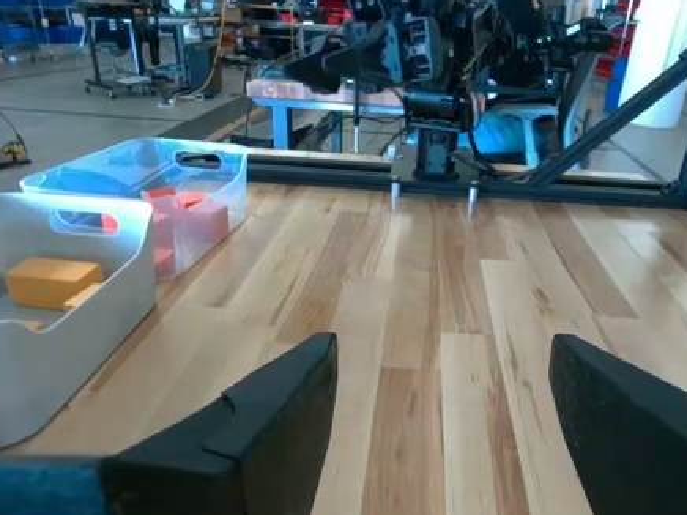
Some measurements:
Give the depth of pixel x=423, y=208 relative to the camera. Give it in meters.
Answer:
0.670 m
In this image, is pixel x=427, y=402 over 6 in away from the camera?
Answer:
yes
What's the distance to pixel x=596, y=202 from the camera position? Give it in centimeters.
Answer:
69.3 cm
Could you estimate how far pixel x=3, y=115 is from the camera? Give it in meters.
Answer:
4.345 m
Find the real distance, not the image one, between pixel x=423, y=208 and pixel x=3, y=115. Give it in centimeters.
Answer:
469.9 cm
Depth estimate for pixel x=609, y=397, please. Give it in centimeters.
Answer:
7.7 cm
